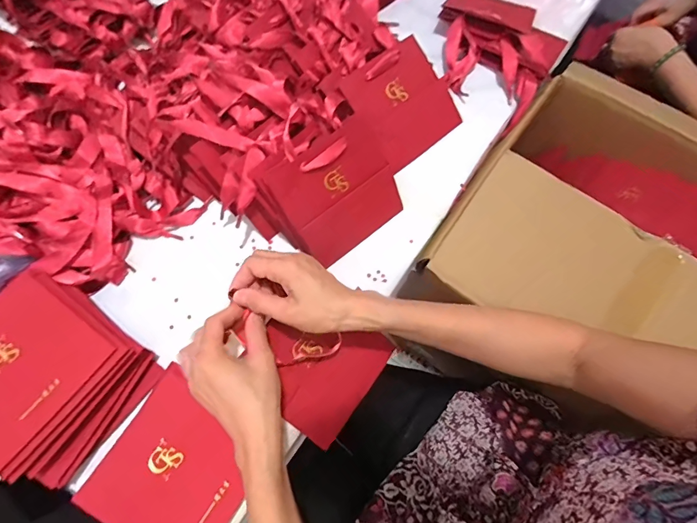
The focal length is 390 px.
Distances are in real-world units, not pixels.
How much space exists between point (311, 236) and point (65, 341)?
10.33 inches

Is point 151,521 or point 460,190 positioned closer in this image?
point 151,521

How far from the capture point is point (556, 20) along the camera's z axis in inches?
25.54

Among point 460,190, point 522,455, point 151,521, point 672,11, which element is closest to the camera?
point 151,521

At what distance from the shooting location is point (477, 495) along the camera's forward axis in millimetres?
407

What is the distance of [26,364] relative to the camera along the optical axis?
37.0 cm

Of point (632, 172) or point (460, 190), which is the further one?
point (632, 172)

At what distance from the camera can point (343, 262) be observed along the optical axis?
0.504 m

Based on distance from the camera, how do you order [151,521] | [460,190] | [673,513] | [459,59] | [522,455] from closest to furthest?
[673,513] < [151,521] < [522,455] < [460,190] < [459,59]

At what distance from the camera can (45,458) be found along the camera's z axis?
356 mm

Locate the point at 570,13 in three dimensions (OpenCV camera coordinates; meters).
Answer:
(0.373, -0.416, 0.657)

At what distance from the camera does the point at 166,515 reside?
1.189 ft

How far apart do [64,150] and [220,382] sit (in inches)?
14.36

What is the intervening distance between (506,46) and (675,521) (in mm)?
581

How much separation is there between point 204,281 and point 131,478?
21.2 centimetres

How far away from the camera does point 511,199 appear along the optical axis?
20.50 inches

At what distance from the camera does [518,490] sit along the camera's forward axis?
0.397 m

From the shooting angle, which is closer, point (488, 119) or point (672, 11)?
point (488, 119)

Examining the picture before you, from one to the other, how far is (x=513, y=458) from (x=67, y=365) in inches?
18.37

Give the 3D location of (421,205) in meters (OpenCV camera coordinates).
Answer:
(0.099, -0.077, 0.533)

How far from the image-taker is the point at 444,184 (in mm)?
542

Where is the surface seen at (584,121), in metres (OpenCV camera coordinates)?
(0.375, -0.222, 0.620)

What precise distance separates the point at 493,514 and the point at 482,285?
287 mm
